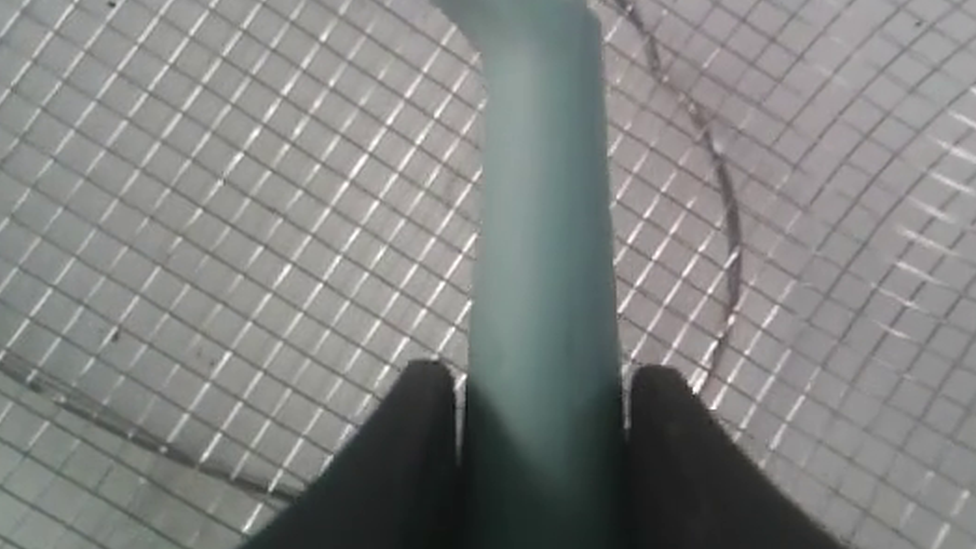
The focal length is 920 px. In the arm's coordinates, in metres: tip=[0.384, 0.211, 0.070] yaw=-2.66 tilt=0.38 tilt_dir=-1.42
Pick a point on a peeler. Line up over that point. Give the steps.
Peeler: at (533, 157)
Where the gripper would land: (536, 435)
Gap right in the image ≈ -0.003 m
Gap up in the image ≈ 0.035 m
Image right, in the arm's axes = (cos(yaw), sin(yaw)) = (cos(-2.66), sin(-2.66)) = (-0.886, -0.463)
Image up, in the arm's axes = (-sin(yaw), cos(yaw)) = (0.463, -0.886)
Move = gap right × image right + gap up × image up = -0.003 × (-0.886, -0.463) + 0.035 × (0.463, -0.886) = (0.019, -0.030) m
New position = tip + move = (0.384, 0.211) + (0.019, -0.030) = (0.403, 0.181) m
Distance to move = √(0.019² + (-0.030)²) = 0.036 m
Already lined up (within 0.02 m)? 0.036 ≥ 0.02, so no
